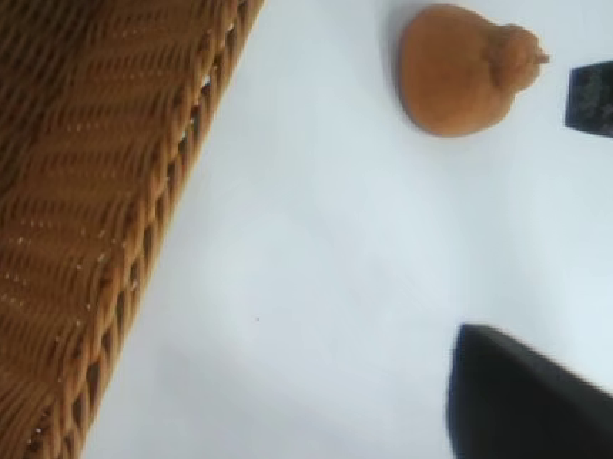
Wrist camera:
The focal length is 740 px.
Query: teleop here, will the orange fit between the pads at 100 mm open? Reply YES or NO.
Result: YES
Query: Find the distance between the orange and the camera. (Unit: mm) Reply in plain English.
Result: I'd say 439 mm.
